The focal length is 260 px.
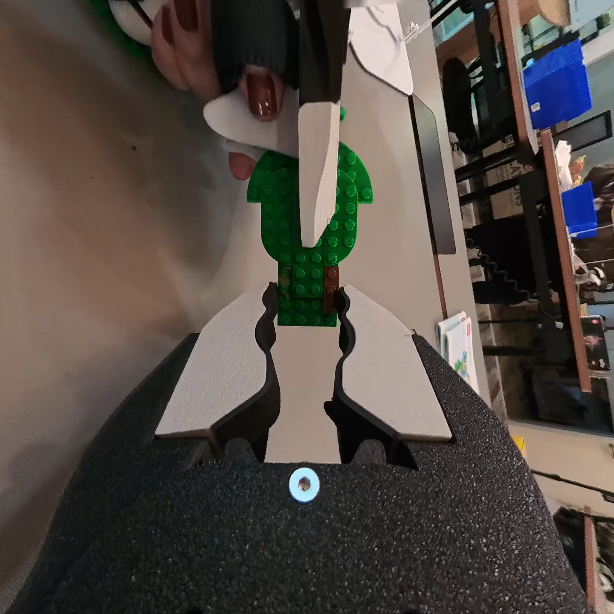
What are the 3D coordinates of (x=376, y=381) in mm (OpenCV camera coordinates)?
(20, 22, 75)

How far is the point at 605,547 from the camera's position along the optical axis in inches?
70.55

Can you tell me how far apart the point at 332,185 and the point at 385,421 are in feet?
0.313

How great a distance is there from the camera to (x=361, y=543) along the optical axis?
0.139 feet

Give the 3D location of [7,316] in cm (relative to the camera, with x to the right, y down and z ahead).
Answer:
(-11.4, 0.4, 9.8)

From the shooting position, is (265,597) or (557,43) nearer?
(265,597)

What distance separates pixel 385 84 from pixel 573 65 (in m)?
1.738

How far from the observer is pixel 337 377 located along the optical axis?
76mm

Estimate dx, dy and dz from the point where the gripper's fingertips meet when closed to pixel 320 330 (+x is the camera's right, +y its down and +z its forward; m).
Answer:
(0.010, 0.029, 0.070)

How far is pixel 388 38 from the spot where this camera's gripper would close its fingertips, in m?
0.427

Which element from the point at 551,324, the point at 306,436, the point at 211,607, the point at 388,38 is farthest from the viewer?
the point at 551,324

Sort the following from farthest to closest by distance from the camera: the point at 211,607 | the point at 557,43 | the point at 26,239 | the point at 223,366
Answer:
the point at 557,43
the point at 26,239
the point at 223,366
the point at 211,607

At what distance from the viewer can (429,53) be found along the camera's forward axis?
0.477 metres

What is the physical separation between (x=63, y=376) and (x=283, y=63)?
0.150 meters

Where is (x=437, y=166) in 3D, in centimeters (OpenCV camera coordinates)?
(22.5, -24.3, 44.5)

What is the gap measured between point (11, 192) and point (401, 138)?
403mm

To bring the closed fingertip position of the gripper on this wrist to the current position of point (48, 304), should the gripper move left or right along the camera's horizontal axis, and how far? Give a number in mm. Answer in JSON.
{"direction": "left", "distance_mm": 107}

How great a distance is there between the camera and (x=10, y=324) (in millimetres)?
98

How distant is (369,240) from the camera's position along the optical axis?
0.278 meters

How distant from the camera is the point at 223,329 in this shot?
0.094 metres

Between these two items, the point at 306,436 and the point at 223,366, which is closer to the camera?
the point at 223,366

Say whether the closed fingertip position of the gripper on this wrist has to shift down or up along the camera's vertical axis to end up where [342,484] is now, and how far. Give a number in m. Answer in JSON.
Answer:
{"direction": "down", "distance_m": 0.044}

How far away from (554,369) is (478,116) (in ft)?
9.722

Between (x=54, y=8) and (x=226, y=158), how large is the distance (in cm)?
8.9

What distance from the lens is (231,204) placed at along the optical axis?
16.8 cm

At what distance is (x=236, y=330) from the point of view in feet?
0.306
